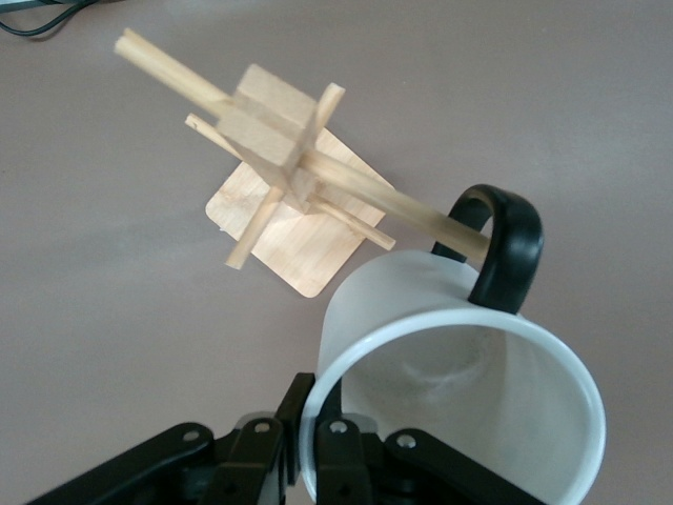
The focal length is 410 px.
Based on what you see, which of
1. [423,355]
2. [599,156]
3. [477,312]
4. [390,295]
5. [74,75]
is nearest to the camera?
[477,312]

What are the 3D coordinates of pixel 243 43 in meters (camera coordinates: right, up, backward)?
(-0.110, 0.243, -0.461)

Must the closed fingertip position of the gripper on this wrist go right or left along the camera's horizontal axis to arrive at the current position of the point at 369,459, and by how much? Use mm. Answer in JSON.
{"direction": "right", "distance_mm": 18}

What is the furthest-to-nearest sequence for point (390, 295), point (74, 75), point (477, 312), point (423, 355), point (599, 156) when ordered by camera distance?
point (599, 156) → point (74, 75) → point (423, 355) → point (390, 295) → point (477, 312)

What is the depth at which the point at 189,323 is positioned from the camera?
470mm

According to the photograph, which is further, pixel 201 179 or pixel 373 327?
pixel 201 179

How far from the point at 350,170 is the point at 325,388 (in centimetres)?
8.2

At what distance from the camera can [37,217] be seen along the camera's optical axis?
0.457 m

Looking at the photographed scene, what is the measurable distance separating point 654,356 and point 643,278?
0.325ft

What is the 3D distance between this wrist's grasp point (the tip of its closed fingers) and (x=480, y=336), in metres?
0.091

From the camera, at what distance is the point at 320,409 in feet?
0.426

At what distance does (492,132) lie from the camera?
0.480m

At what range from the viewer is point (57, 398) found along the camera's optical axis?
1.528 ft

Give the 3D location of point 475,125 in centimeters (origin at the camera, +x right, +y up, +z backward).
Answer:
(16.0, 15.5, -47.8)

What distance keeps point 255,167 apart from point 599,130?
0.471m

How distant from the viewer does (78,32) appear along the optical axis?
0.452 m

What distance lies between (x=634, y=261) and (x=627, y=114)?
7.04 inches

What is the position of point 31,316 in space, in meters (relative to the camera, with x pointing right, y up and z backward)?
(-0.352, -0.068, -0.461)

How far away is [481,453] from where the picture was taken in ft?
0.558

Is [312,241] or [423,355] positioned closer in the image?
[423,355]

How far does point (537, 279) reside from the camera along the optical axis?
1.610 ft

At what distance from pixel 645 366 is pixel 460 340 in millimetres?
448

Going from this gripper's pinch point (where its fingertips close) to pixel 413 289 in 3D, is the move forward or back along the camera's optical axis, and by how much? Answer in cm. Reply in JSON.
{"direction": "back", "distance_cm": 2.3}

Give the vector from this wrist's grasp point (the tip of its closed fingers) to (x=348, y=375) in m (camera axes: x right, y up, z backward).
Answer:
(0.015, 0.002, -0.045)

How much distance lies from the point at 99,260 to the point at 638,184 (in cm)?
64.6

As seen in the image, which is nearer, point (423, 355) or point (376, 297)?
point (376, 297)

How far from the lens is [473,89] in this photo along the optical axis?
0.476 metres
